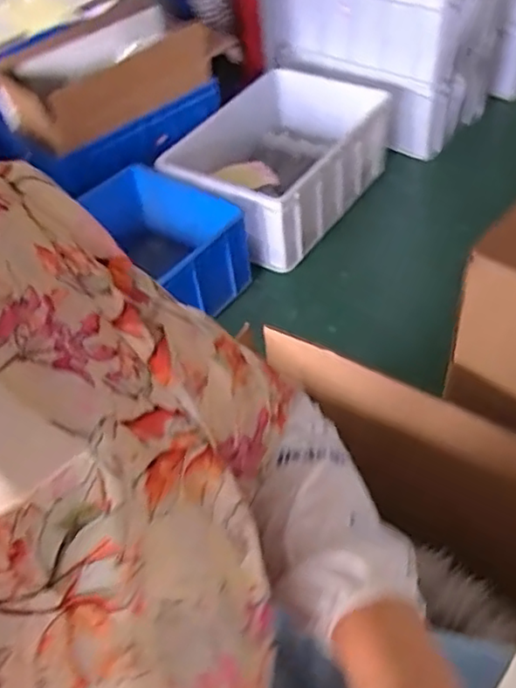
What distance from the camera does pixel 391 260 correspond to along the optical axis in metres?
1.709

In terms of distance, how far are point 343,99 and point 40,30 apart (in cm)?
97.9

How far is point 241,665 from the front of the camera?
257mm

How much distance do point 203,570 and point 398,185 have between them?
183.6cm

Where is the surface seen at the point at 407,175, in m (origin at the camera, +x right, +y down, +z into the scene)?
(0.469, -0.529, 1.972)

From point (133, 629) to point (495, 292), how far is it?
2.181 ft

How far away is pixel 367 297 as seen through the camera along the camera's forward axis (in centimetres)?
166.2

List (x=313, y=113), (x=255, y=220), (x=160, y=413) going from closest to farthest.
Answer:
(x=160, y=413)
(x=255, y=220)
(x=313, y=113)

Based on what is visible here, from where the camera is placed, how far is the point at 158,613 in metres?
0.233

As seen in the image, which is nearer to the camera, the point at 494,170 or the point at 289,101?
the point at 494,170

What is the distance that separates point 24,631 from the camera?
19.9 cm

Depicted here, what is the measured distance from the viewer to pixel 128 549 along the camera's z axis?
0.227 metres

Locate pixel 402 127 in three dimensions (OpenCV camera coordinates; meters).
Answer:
(0.457, -0.679, 1.983)

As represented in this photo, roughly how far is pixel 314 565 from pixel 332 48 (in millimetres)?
1938

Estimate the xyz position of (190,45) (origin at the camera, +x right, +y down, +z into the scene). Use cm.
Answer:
(-20.2, -90.0, 193.4)

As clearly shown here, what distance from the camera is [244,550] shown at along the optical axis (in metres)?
0.285

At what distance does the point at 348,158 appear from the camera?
5.863 ft

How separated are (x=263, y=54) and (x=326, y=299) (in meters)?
0.921

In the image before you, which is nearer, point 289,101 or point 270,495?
point 270,495

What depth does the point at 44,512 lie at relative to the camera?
0.214 meters

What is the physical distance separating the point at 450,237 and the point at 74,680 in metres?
1.646

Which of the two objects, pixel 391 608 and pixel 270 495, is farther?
pixel 270 495

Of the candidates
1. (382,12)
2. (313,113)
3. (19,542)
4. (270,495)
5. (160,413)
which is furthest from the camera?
(313,113)
